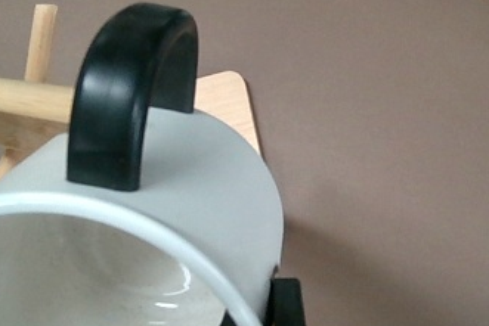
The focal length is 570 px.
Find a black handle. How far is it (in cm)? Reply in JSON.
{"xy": [141, 64], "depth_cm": 12.3}
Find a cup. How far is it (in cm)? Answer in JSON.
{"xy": [117, 242], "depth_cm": 20.5}
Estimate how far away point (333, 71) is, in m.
0.493
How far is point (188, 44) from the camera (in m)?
0.161
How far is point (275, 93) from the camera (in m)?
0.492
